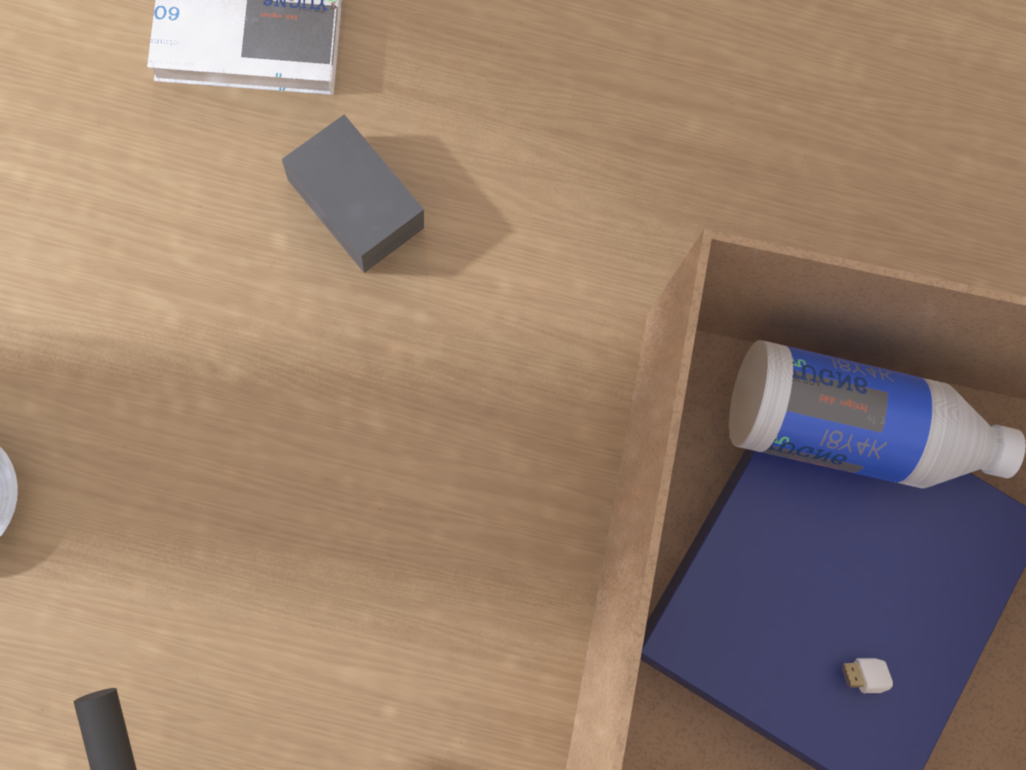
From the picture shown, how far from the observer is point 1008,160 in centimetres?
85.6

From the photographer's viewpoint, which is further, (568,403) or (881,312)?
(568,403)

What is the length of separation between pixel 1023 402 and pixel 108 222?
615 mm

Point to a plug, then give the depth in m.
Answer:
(868, 675), 0.718 m

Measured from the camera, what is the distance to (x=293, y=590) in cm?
76.1

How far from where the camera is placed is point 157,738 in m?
0.737

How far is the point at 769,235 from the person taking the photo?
83.2 centimetres

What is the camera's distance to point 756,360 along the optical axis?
2.363ft

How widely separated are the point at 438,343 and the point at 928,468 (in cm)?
31.2

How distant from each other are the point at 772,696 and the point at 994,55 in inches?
18.95

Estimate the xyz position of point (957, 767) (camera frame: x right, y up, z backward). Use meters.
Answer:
(0.276, -0.238, -0.763)

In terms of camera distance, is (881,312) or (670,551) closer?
(881,312)

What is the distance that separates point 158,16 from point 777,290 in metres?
0.443

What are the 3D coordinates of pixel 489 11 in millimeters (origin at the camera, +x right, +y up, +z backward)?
(-16, 259, -852)

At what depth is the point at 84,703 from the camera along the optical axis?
2.034 ft

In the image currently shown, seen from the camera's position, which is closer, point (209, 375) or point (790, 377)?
point (790, 377)

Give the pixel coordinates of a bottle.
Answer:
(863, 419)

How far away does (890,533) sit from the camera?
0.752 m

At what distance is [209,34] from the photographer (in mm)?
812
